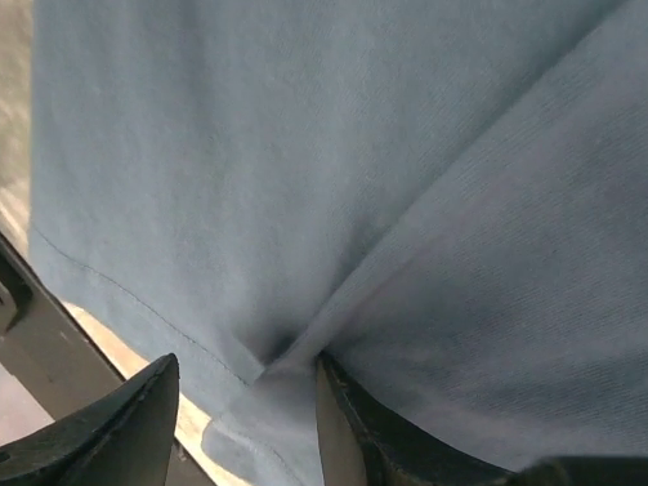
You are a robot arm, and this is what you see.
Operator: Looking at the image, how far left or right of the fingertips is the blue-grey cloth near (410, 187)?
A. left: 3.5 centimeters
B. right: 3.5 centimeters
Robot: B. right: 3.5 centimeters
